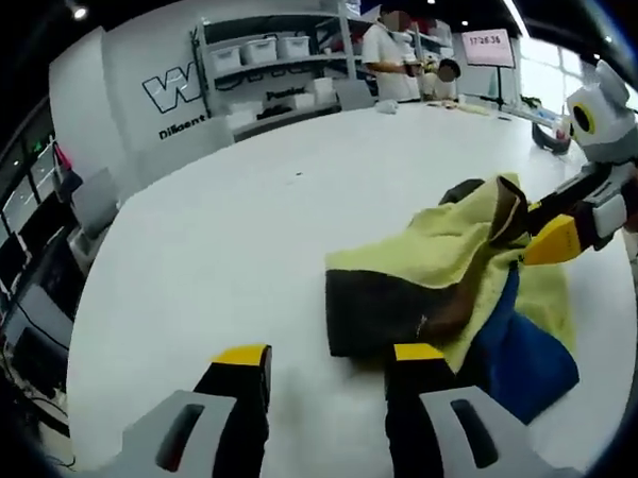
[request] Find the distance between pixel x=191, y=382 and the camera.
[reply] 12.5 centimetres.
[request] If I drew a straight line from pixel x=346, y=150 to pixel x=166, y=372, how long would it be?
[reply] 48.8 centimetres.
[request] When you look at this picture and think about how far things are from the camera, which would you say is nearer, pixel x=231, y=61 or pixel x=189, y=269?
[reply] Pixel x=189, y=269.
